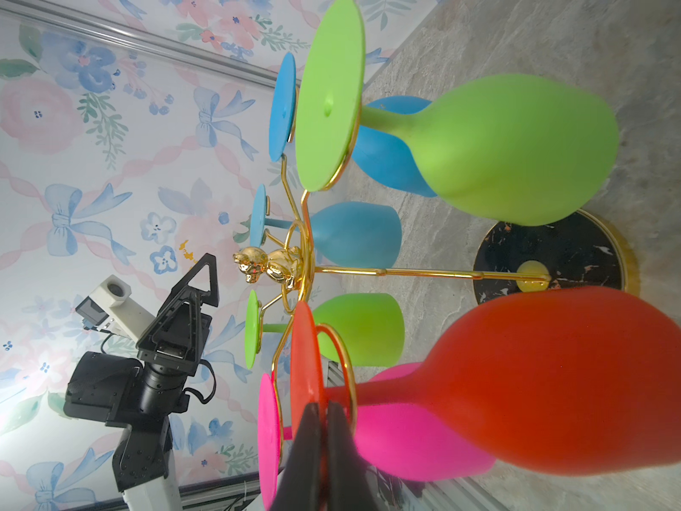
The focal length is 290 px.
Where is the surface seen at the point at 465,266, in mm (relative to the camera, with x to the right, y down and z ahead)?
(186, 16, 437)

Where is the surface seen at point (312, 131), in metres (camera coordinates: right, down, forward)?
(-0.015, -0.060, 0.149)

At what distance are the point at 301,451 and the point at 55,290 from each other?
0.763 meters

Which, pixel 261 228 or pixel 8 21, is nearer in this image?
pixel 261 228

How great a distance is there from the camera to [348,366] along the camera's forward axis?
120 millimetres

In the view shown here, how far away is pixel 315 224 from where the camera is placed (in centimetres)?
33.6

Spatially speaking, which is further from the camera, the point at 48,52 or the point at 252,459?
the point at 252,459

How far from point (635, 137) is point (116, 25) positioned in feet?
2.989

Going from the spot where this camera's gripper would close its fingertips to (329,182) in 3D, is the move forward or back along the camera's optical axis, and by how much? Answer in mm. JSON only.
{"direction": "forward", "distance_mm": 34}

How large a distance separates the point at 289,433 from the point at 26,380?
2.310ft

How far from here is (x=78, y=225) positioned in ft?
1.911

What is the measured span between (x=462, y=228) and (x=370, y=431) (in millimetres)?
324

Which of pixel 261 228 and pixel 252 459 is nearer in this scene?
pixel 261 228

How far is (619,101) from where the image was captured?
285 mm

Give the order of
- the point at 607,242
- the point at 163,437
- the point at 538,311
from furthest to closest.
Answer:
the point at 163,437
the point at 607,242
the point at 538,311

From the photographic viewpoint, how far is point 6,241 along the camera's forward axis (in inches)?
20.88

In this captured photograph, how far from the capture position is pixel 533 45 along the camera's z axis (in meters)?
0.364

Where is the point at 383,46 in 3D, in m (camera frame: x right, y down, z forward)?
(0.095, -0.439, 0.650)

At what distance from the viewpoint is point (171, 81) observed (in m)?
0.673

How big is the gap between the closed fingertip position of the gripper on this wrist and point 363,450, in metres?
0.152

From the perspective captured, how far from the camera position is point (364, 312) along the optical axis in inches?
12.80

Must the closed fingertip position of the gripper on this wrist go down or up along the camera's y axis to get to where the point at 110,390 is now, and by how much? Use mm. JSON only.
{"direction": "down", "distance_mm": 105}

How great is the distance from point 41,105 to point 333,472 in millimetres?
867

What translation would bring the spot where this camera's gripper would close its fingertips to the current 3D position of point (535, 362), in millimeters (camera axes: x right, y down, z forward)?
(83, -10, 26)

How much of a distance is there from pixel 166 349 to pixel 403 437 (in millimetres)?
255

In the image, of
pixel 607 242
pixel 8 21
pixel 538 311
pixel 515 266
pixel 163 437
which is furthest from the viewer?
pixel 8 21

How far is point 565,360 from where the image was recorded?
12.2 cm
